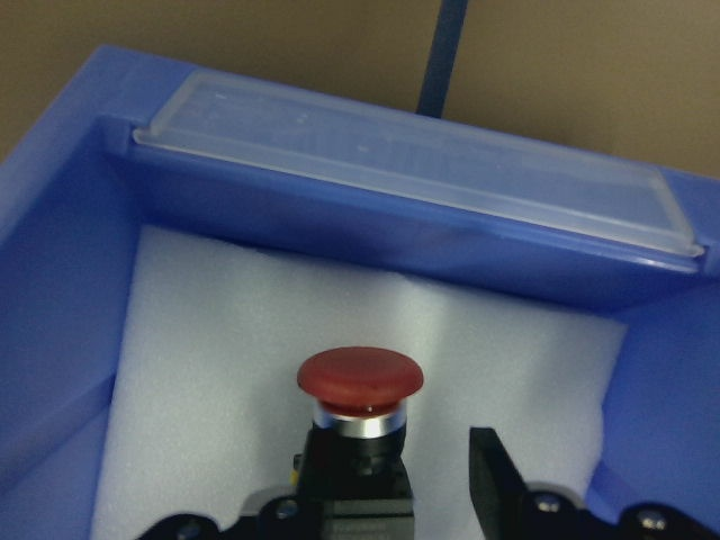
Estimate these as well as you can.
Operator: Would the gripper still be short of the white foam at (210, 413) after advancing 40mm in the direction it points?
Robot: nope
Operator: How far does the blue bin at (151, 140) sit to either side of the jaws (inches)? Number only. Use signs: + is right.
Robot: -3
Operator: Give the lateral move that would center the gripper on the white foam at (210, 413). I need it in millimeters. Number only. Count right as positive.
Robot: -65
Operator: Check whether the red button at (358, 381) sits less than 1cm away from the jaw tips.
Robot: nope
